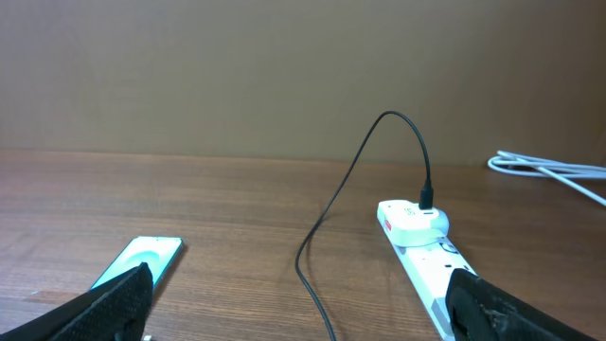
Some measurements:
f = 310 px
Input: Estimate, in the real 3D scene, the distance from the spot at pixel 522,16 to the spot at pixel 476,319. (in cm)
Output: 60.6
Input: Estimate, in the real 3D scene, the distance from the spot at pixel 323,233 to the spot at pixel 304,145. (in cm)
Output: 25.9
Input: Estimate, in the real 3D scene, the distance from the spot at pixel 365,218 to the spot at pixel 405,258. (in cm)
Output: 10.5
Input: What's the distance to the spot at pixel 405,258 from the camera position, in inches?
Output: 14.0
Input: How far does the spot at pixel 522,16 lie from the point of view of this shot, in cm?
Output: 50.3
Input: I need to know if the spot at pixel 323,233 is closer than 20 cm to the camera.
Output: no
